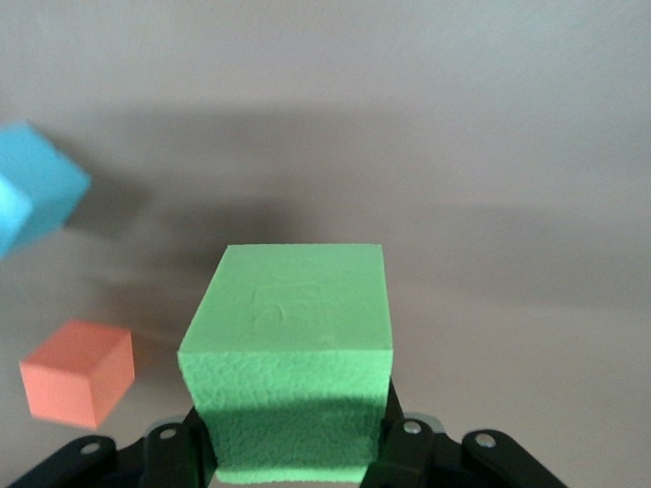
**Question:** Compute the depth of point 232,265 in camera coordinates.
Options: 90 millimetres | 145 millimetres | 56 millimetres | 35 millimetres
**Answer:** 145 millimetres

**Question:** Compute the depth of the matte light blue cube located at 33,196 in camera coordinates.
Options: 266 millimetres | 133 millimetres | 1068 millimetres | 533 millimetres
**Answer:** 266 millimetres

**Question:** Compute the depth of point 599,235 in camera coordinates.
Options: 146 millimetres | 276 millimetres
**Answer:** 276 millimetres

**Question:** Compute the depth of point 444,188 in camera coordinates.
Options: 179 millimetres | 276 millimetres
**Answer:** 276 millimetres

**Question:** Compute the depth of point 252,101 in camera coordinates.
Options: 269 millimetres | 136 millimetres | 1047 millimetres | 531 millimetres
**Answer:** 269 millimetres

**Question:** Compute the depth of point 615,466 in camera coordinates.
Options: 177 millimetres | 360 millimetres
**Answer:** 360 millimetres

